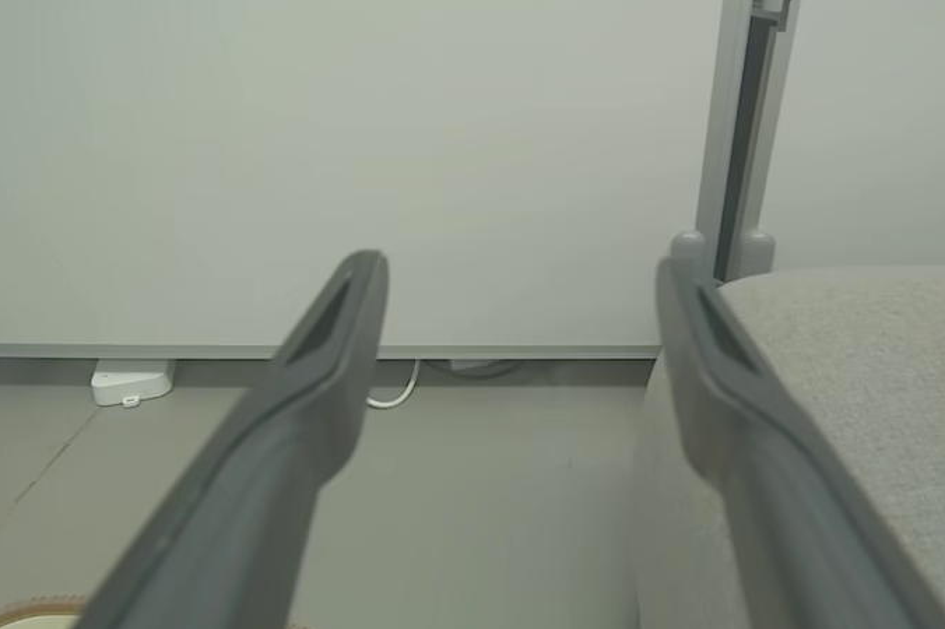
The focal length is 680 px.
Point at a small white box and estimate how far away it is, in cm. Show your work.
Pixel: (132, 382)
Edges: (91, 382), (172, 382)
Apparent span = 172 - 91 = 81 px
True span ~ 10.0 cm
Depth = focal length * true span / apparent span = 680 * 10.0 / 81 = 84.0 cm
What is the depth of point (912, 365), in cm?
36.9
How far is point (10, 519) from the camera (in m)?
0.71
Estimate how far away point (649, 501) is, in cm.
47.5
